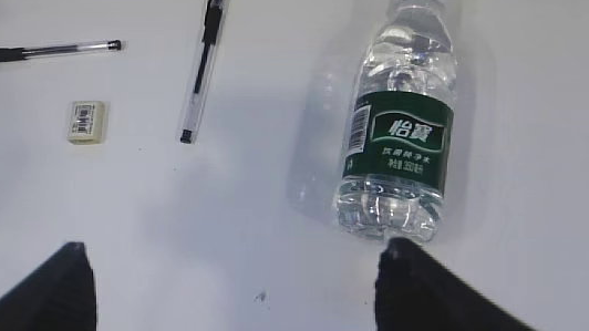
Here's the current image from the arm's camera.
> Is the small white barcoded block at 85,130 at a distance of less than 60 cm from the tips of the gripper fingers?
yes
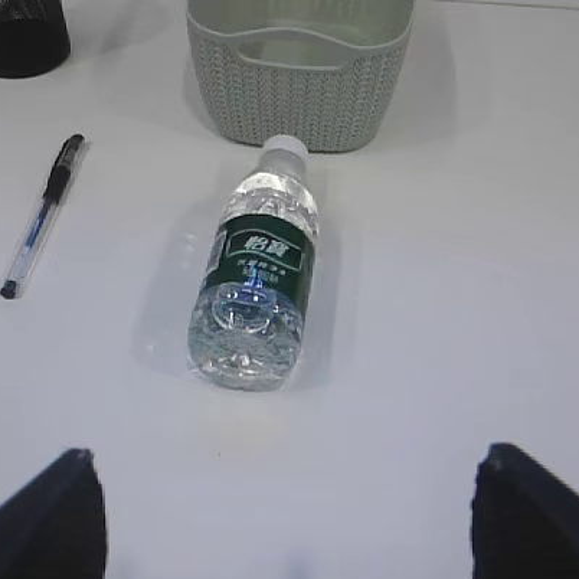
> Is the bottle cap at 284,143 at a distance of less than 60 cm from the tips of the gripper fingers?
yes
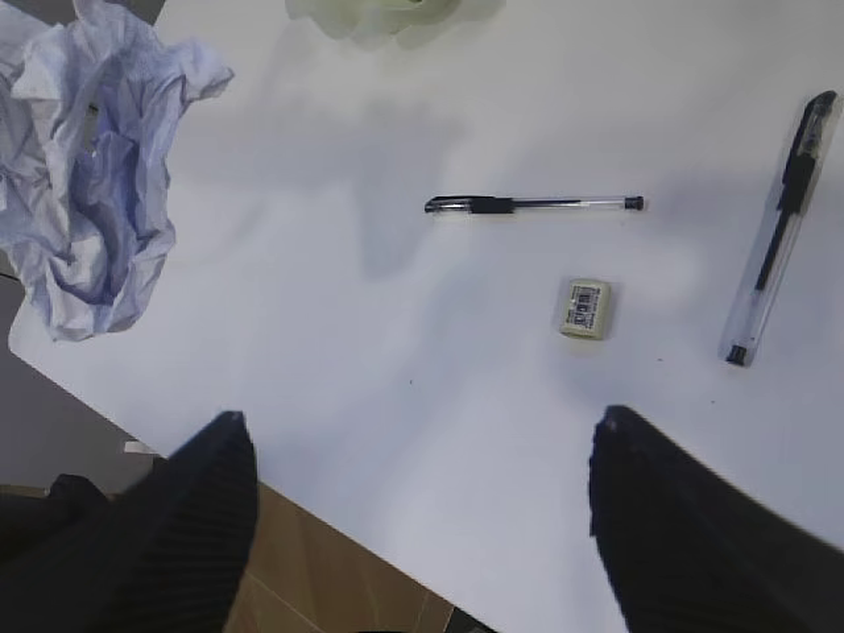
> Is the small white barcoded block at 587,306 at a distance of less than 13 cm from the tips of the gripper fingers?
no
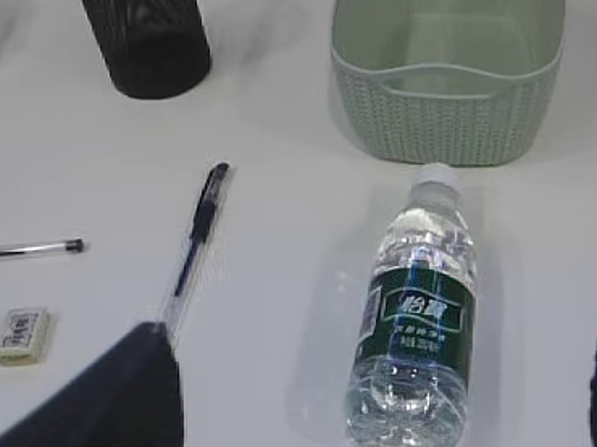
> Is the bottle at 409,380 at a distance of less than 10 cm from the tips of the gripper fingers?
no
